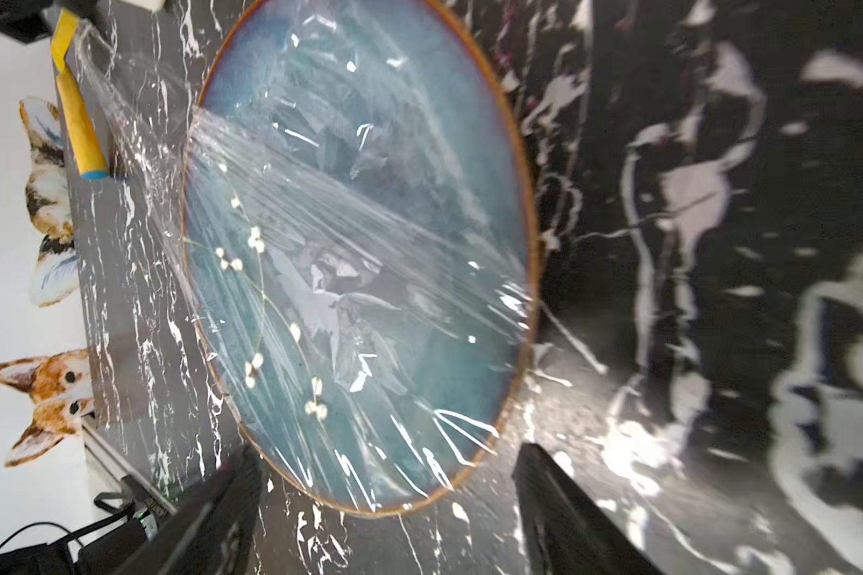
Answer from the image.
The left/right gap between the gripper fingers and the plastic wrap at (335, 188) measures 2.7 cm left.
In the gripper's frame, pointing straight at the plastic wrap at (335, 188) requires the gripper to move up.
